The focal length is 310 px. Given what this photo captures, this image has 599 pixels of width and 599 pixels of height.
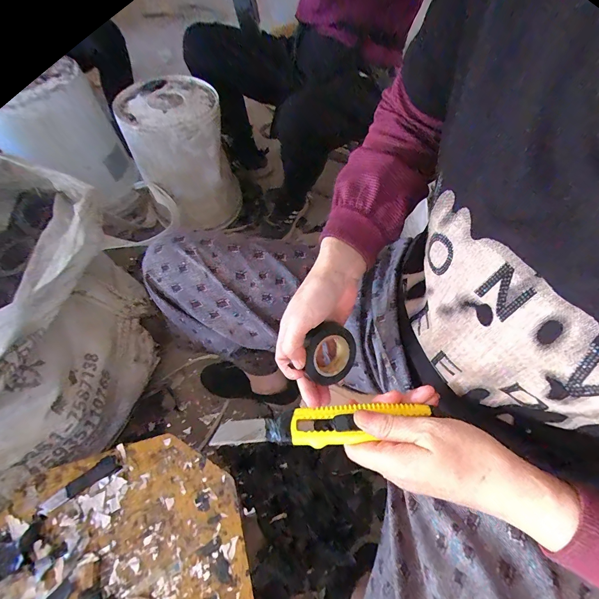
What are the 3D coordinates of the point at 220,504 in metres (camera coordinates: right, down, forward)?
(-0.108, 0.282, 0.428)

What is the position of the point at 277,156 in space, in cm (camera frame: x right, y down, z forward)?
(-8.7, -56.7, 123.5)

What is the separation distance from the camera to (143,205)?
3.680ft

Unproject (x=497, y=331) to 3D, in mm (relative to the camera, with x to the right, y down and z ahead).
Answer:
(132, 21, 209)

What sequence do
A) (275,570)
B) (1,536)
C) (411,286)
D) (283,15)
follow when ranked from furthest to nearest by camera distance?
1. (283,15)
2. (275,570)
3. (1,536)
4. (411,286)

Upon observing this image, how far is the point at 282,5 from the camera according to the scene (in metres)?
0.825

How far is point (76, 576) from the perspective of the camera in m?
0.392

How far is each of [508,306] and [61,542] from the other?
58.6cm

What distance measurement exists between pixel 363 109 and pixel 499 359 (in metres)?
0.940

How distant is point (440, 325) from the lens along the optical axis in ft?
0.853

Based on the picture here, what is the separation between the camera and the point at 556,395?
18.7 cm

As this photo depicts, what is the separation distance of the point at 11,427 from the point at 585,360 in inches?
27.55

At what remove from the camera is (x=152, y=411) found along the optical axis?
0.746 metres

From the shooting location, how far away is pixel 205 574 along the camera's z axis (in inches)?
15.42

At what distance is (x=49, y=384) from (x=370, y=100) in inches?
41.44

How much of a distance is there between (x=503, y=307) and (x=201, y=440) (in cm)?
71.2

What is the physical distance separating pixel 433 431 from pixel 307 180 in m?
0.943

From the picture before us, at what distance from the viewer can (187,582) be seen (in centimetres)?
38.9

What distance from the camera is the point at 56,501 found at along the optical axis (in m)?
0.433

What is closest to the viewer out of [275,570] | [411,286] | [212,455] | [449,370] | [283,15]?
[449,370]

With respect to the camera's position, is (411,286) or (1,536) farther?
(1,536)

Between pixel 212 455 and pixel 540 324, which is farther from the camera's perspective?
pixel 212 455

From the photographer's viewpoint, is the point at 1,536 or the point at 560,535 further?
the point at 1,536
